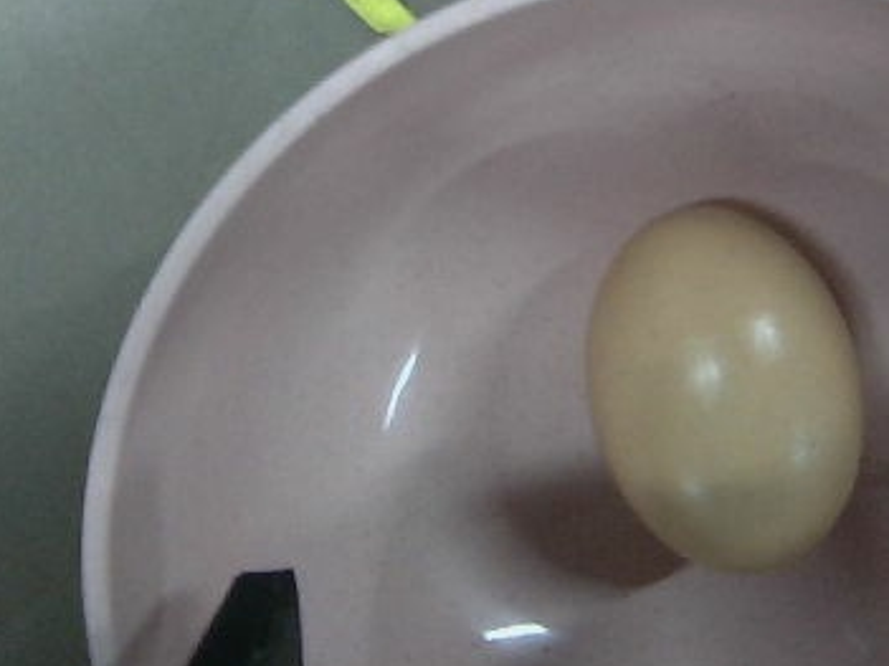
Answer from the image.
Q1. narrower than 1in, the egg at [723, 381]?
(1) Yes
(2) No
A1. 2

Q2. How far away from the viewer does the egg at [723, 381] sit?
(1) 3.8in
(2) 6.9in
A2. 2

